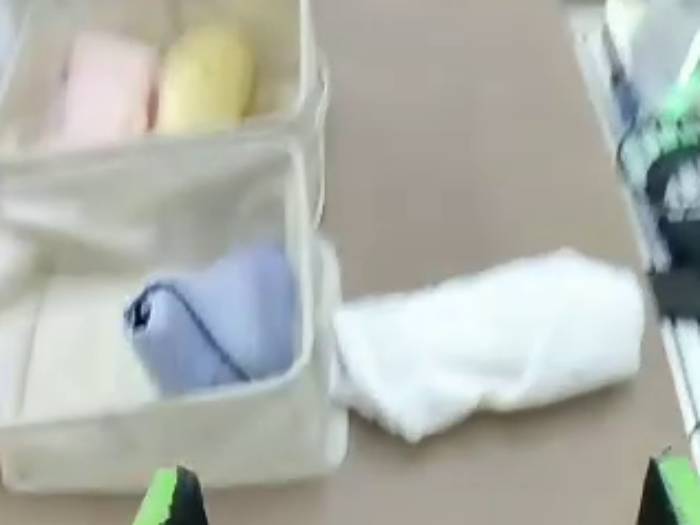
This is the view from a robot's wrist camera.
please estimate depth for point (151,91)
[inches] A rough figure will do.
31 inches
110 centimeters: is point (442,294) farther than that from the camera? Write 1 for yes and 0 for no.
0
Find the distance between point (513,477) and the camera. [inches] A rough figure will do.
22 inches
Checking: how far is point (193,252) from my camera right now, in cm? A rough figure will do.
69 centimeters
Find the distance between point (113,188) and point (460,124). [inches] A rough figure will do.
14 inches
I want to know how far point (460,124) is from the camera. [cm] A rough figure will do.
78 centimeters
